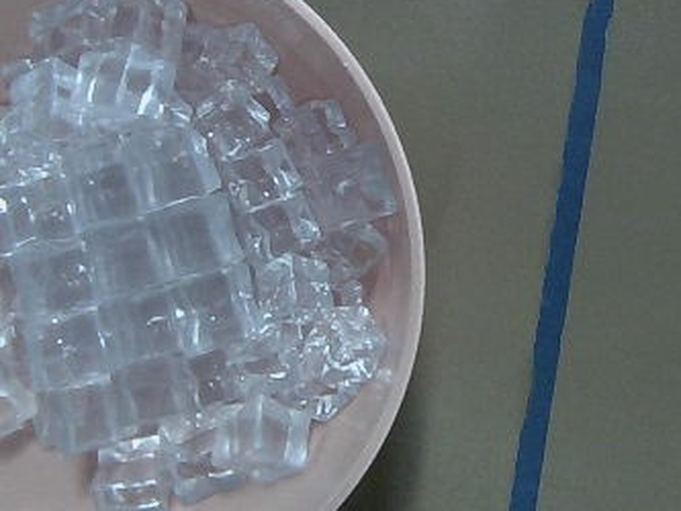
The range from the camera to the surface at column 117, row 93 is 31.2 cm.
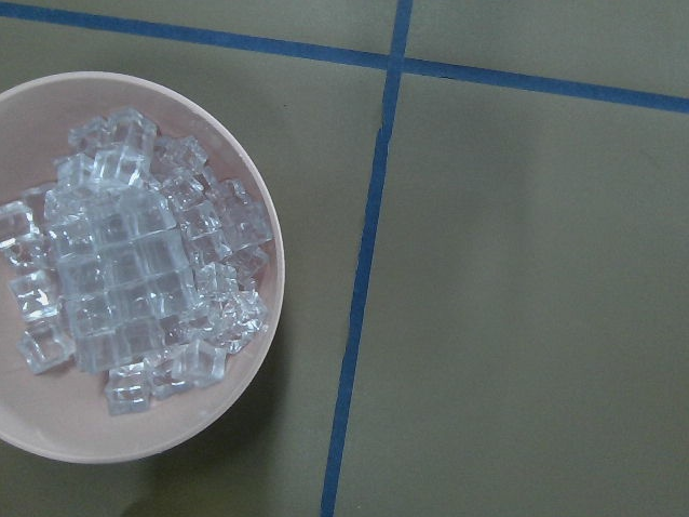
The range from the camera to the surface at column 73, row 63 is 35.0 cm.
